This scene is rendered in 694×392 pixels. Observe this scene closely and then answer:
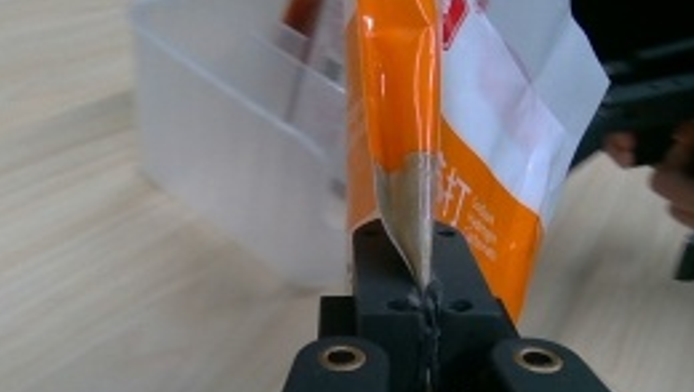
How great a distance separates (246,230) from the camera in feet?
0.93

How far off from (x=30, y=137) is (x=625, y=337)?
349 millimetres

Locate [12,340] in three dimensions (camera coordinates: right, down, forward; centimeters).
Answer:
(-13.1, 5.7, 22.4)

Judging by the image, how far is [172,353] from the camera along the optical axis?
0.24 m

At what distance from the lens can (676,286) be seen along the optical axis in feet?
1.26

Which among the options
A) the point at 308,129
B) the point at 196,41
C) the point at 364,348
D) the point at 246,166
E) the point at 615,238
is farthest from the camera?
the point at 615,238

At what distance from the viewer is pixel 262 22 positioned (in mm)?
352

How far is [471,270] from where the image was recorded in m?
0.09

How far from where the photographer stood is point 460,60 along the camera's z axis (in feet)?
0.47

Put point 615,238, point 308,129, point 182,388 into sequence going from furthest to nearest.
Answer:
point 615,238
point 308,129
point 182,388

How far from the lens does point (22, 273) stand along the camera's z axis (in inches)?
9.72

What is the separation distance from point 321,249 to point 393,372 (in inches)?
7.13

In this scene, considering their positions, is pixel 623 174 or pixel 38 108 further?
pixel 623 174

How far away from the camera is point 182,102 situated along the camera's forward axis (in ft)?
0.84

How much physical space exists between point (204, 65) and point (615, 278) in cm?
28.5

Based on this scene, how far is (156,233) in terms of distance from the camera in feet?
0.94

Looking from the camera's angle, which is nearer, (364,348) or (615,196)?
(364,348)

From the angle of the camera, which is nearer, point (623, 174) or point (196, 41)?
point (196, 41)

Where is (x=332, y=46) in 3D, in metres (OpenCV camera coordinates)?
(-0.008, -0.078, 0.308)

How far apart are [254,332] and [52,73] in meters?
0.21

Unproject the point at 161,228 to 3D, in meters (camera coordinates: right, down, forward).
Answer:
(-0.092, 0.016, 0.288)

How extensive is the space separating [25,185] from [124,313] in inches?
3.52

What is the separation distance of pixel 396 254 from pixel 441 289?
0.050 feet
